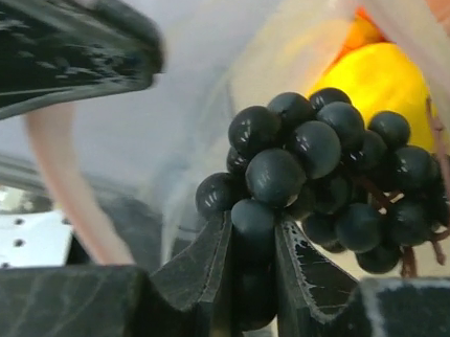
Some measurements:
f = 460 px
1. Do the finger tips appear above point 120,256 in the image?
Yep.
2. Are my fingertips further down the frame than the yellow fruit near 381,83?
Yep.
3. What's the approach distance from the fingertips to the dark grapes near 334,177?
Around 12 millimetres to go.
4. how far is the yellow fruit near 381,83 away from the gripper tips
Close to 134 millimetres.
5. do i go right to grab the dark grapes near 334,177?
yep
